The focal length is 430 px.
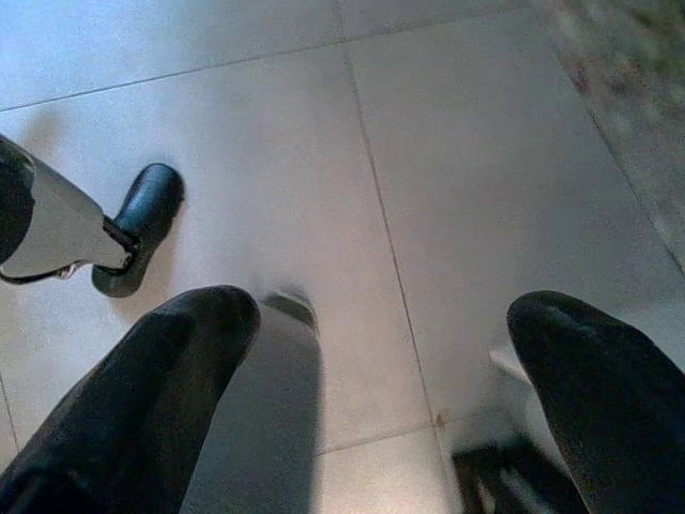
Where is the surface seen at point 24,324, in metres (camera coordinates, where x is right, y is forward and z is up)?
(-0.423, 0.572, -0.097)

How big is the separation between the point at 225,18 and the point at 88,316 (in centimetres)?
44.3

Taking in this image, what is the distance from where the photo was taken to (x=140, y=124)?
1.904ft

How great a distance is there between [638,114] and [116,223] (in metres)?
0.739

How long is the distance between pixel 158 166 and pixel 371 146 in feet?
0.946

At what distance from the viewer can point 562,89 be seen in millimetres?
616

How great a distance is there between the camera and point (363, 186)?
23.38 inches

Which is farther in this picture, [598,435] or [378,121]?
[378,121]

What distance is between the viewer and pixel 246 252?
59.7 centimetres

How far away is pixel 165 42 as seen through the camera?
57.4cm

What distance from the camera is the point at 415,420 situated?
626 mm

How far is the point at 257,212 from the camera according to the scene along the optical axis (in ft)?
1.946

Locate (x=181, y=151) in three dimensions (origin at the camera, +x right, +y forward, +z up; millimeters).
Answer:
(-219, 586, 137)

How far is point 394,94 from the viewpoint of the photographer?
59.1 centimetres

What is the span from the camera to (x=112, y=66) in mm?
573

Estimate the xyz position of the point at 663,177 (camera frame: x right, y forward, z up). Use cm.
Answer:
(47.3, 63.4, 11.0)

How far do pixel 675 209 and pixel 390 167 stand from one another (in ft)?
1.428

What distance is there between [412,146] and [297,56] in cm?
19.8

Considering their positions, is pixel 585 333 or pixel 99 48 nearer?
pixel 585 333

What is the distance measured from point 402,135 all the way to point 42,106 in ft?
1.584

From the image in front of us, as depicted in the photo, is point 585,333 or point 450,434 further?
point 450,434
